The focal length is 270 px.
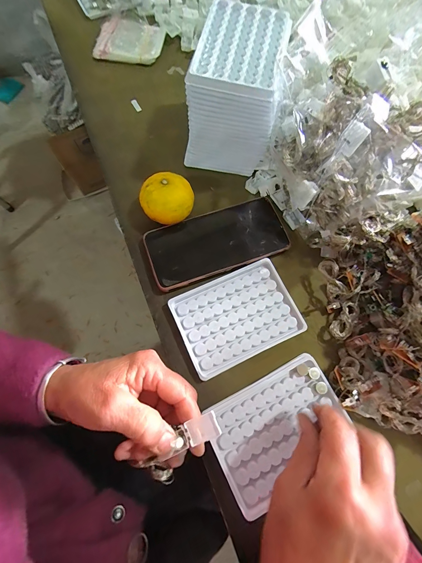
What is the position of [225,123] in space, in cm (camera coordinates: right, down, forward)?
(1.6, -17.5, 30.2)

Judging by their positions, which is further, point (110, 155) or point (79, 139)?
point (79, 139)

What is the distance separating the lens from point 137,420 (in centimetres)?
20.6

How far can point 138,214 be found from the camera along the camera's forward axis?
1.157ft

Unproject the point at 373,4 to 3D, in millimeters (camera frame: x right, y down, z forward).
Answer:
(219, -373, 368)

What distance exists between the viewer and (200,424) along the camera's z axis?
0.23 metres

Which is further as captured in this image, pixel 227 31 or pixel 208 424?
pixel 227 31

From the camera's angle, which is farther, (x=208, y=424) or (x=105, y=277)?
(x=105, y=277)

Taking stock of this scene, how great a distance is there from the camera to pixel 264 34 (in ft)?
0.93

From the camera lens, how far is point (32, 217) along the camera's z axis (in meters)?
1.21

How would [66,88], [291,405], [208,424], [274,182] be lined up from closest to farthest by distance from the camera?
[208,424] < [291,405] < [274,182] < [66,88]

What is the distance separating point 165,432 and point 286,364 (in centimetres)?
13.8

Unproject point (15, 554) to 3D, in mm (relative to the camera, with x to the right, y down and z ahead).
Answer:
(-144, 201, 201)

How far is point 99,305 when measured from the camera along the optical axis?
104.5 cm

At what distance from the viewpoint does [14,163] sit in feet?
4.16

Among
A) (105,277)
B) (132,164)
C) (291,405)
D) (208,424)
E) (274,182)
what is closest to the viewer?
(208,424)

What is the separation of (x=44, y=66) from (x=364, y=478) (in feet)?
6.75

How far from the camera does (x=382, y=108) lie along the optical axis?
25.5 centimetres

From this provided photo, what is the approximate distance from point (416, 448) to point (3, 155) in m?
1.72

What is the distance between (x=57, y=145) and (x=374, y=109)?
3.619ft

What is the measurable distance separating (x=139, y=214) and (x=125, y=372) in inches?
8.07

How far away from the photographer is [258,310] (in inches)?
12.21

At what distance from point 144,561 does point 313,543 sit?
0.24 metres
